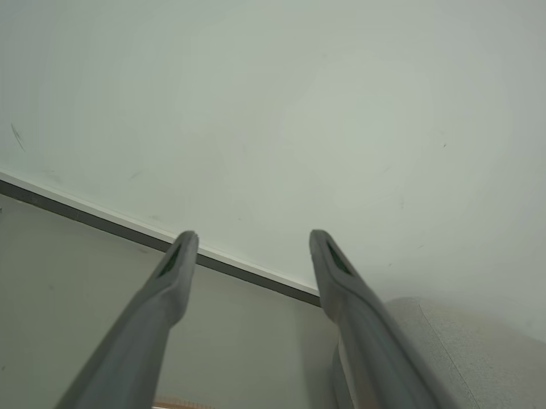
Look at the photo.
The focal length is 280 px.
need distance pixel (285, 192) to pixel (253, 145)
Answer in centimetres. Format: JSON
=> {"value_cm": 14.7}
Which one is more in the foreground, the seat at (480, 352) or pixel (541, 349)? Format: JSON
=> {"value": "seat at (480, 352)"}
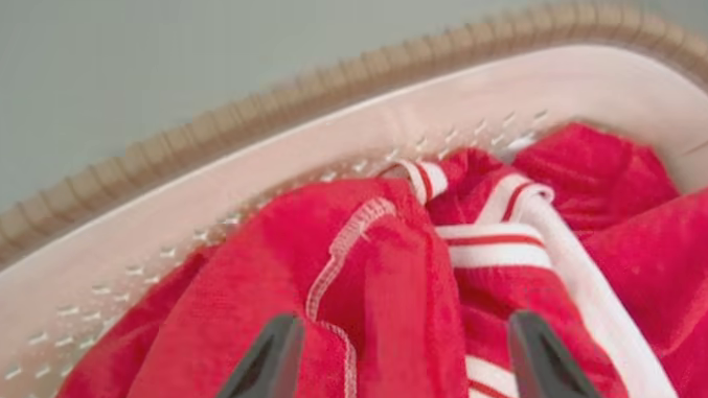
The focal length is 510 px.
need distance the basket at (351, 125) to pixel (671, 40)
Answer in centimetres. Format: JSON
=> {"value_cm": 11.0}
